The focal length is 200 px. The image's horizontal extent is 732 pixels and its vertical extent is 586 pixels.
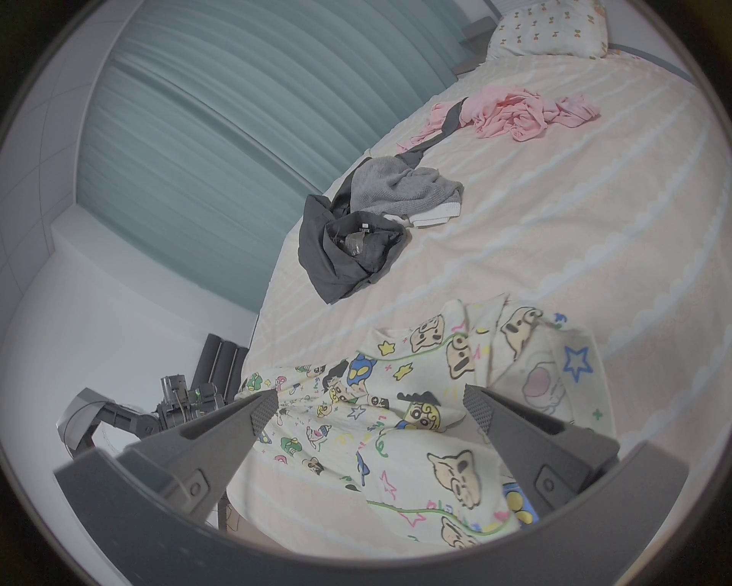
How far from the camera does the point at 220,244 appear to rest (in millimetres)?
1553

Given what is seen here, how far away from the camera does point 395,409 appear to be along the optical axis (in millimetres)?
181

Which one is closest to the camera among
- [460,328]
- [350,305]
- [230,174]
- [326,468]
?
[460,328]

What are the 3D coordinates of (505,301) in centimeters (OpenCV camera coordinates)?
(13.7, 0.8, 16.9)

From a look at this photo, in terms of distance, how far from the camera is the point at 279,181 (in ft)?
4.170

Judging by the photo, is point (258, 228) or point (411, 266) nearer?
point (411, 266)

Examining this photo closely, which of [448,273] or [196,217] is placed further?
[196,217]

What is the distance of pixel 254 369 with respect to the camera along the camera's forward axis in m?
0.593

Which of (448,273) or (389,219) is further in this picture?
(389,219)

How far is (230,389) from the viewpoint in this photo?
5.155ft

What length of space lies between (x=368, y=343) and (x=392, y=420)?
110 millimetres

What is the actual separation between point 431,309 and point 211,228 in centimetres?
197.4

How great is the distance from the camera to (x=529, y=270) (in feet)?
0.537

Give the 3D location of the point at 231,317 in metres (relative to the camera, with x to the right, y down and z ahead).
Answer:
(-1.526, 0.268, 1.984)

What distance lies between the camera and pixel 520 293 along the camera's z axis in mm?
163

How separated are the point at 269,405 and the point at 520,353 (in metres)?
0.191

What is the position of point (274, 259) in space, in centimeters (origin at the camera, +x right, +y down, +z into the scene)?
(-88.7, -33.5, 180.2)

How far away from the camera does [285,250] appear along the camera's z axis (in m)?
1.067

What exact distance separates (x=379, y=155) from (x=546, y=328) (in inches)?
33.65

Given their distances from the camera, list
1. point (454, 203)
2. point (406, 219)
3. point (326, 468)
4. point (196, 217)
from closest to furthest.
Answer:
point (326, 468), point (454, 203), point (406, 219), point (196, 217)

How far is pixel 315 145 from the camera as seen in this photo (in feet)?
3.687

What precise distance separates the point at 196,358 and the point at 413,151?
2327mm

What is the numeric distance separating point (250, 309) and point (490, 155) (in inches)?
100.40
